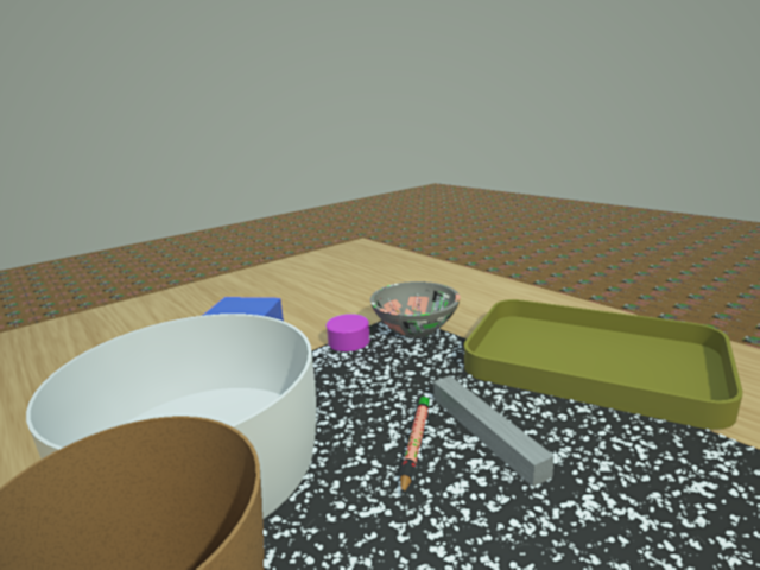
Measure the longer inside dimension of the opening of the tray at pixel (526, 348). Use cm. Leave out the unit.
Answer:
19
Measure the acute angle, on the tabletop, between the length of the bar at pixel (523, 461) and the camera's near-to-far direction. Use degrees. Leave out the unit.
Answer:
26
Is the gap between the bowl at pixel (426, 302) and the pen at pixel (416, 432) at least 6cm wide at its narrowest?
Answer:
yes
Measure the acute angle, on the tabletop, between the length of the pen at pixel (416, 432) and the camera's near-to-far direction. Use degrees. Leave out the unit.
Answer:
14
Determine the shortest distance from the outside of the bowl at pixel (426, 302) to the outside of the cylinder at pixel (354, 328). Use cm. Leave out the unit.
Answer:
1
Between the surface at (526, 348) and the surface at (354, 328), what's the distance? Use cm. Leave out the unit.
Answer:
16
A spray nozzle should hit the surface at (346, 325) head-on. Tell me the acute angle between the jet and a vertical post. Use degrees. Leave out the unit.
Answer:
2
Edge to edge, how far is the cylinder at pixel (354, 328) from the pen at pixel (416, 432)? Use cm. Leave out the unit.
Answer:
10
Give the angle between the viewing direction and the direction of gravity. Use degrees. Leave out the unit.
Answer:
69
